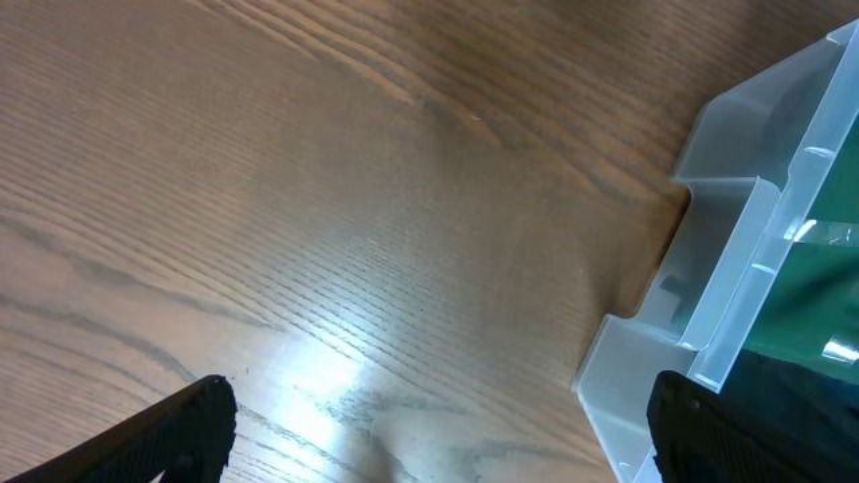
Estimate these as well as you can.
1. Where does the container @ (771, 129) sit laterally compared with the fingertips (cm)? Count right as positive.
18.2
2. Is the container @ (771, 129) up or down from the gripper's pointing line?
up
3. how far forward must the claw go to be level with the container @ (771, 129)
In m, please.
0.164
